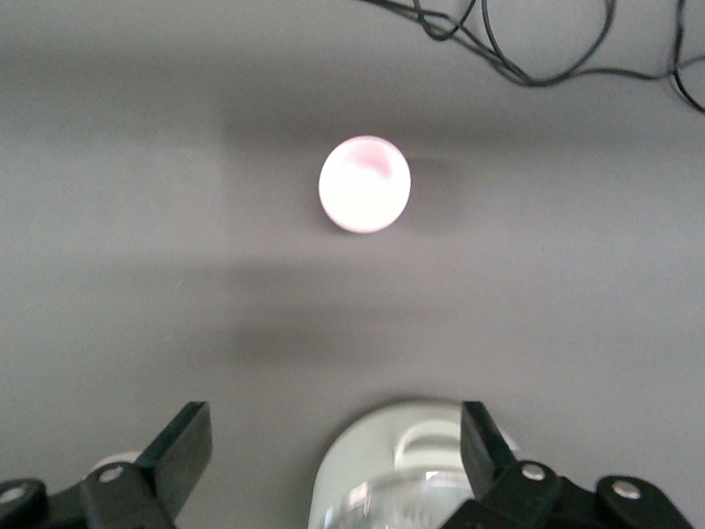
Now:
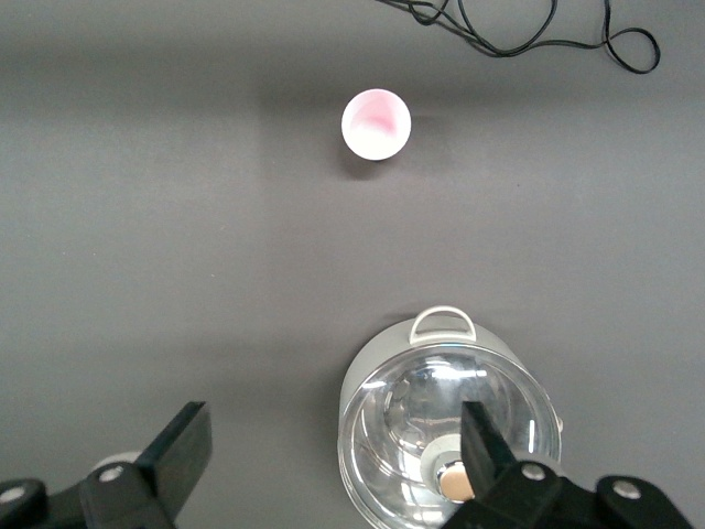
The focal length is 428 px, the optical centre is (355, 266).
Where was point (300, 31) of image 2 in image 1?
[277, 42]
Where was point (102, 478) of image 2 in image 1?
on the gripper
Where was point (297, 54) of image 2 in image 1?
[274, 72]
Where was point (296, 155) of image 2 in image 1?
[269, 201]
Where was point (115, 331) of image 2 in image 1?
[53, 394]
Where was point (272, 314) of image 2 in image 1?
[237, 386]
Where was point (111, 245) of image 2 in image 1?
[47, 296]
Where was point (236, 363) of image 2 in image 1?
hidden
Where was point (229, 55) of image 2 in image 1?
[187, 70]
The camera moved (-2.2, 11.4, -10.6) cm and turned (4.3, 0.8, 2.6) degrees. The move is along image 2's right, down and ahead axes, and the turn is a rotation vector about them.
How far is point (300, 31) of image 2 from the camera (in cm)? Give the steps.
Same point in image 1: (277, 42)
Lens distortion: small
Corrected for the turn = (277, 42) rotated by (-4.3, -0.8, -2.6) degrees = (265, 85)
Parallax in y = 85 - 31 = 54 px
Pixels from centre = 85 - 266 = -181 px
Depth = (focal length * move down - pixels from centre * move ahead) / parallax = (428 * 11.4 - (-181) * (-10.6)) / 54 = (4879.2 - 1918.6) / 54 = 2960.6 / 54 = 54.8 cm
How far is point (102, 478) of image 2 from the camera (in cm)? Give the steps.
Same point in image 1: it moves with the camera, so can't triangulate
Depth: about 10.4 cm
